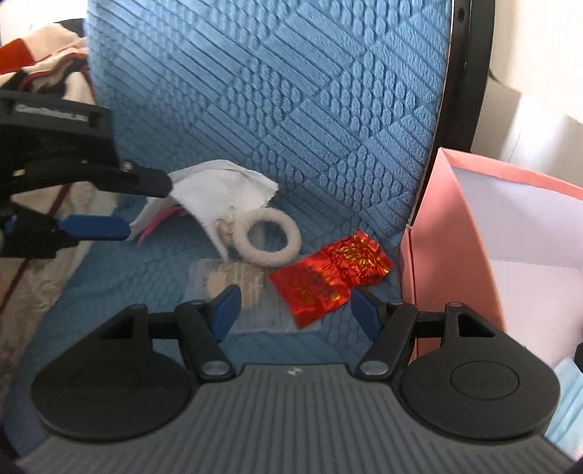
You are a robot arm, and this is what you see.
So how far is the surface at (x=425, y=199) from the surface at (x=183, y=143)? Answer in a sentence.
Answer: The 3D distance between the surface at (x=425, y=199) and the surface at (x=183, y=143) comes to 23.2 cm.
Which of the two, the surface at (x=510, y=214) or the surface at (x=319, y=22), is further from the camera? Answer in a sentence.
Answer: Of the surface at (x=510, y=214) and the surface at (x=319, y=22), the one farther from the camera is the surface at (x=510, y=214).
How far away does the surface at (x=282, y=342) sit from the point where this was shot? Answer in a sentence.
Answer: The scene depth at the surface at (x=282, y=342) is 19.0 cm.
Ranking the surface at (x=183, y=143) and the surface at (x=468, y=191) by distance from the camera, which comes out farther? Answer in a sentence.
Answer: Ranking the surface at (x=183, y=143) and the surface at (x=468, y=191) by depth, the farther comes out as the surface at (x=183, y=143).
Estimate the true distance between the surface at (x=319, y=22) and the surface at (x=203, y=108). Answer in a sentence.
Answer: Taking depth into account, the surface at (x=319, y=22) and the surface at (x=203, y=108) are 12.7 cm apart.
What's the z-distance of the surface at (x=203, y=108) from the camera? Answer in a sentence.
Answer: Measured from the camera, the surface at (x=203, y=108) is 22.1 cm away.
